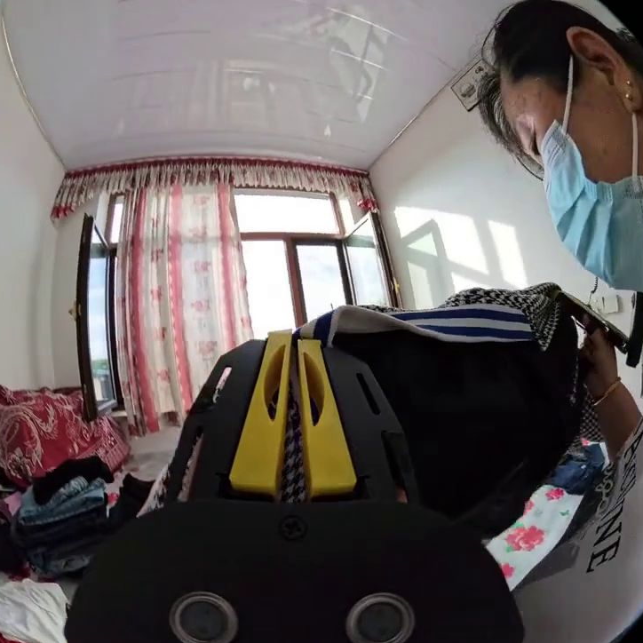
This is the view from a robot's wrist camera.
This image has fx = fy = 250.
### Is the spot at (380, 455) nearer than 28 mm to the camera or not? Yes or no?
no

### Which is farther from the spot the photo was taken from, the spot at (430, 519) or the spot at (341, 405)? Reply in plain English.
My answer is the spot at (341, 405).

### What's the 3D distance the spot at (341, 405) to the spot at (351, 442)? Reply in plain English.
About 15 mm apart.

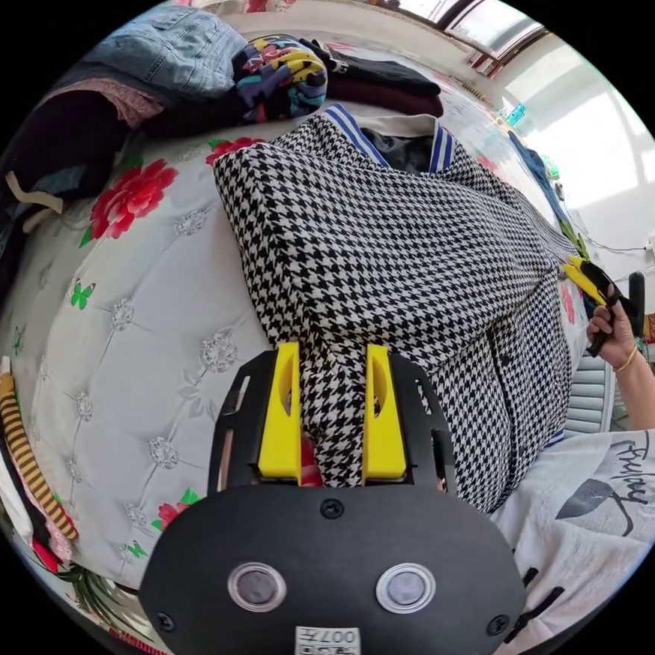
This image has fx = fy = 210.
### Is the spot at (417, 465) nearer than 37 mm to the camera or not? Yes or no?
no

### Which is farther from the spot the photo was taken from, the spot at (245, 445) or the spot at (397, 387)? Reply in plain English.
My answer is the spot at (397, 387).

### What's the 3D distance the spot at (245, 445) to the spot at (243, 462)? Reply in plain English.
About 6 mm apart.

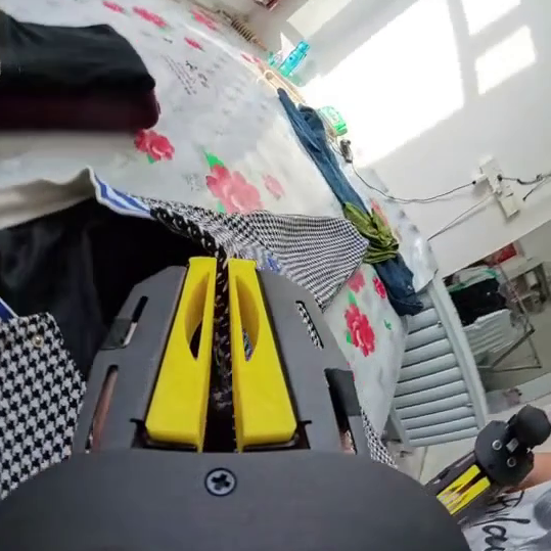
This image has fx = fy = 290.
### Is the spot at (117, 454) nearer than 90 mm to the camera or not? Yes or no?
yes

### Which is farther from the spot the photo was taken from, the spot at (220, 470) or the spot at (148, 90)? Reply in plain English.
My answer is the spot at (148, 90).

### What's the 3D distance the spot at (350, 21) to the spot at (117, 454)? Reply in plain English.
About 2100 mm apart.

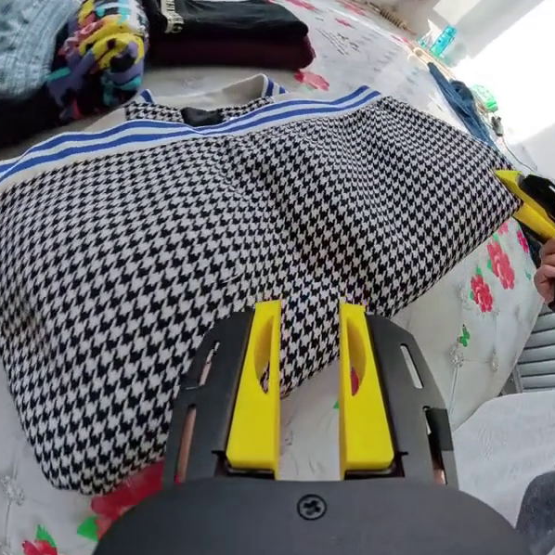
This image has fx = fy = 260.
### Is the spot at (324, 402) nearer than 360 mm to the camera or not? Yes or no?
yes

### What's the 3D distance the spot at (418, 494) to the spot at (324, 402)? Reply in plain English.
About 227 mm apart.

